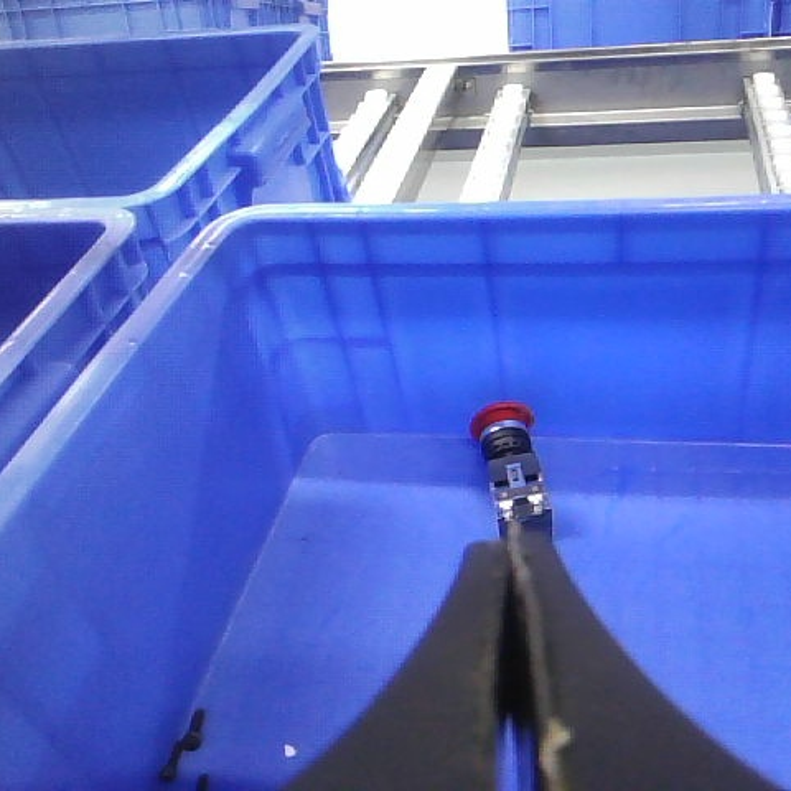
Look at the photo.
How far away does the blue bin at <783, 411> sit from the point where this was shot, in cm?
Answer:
46.7
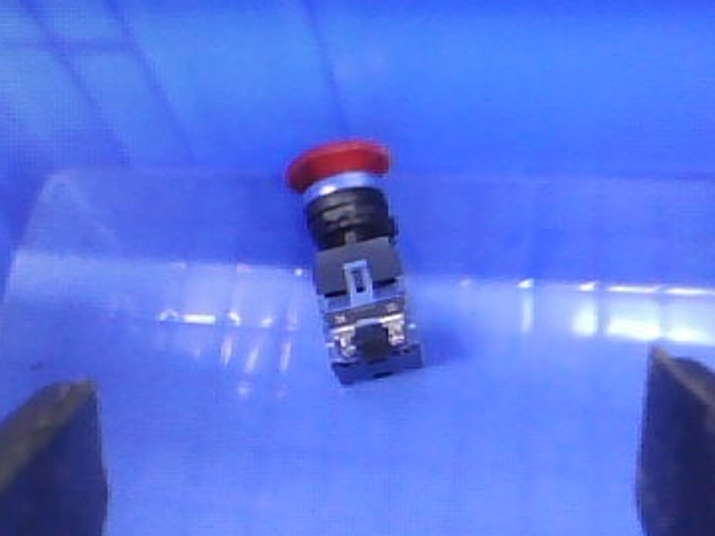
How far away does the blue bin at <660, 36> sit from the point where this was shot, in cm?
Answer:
29.4
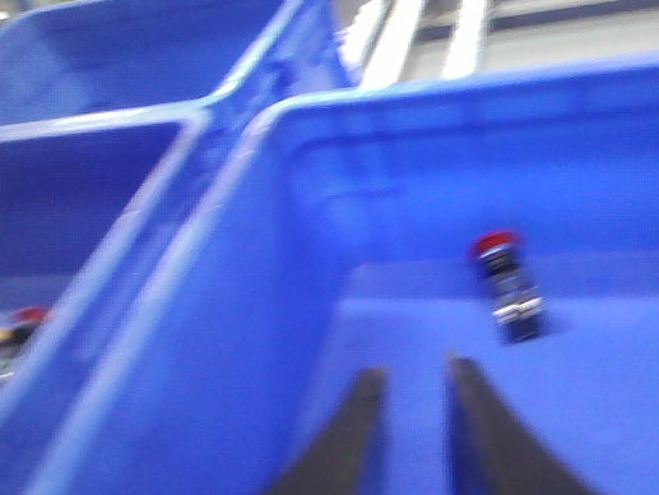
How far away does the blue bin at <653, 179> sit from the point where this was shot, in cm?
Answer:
42.6
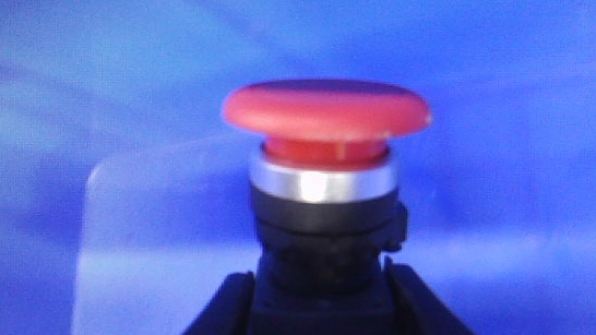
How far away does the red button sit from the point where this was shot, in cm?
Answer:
8.4
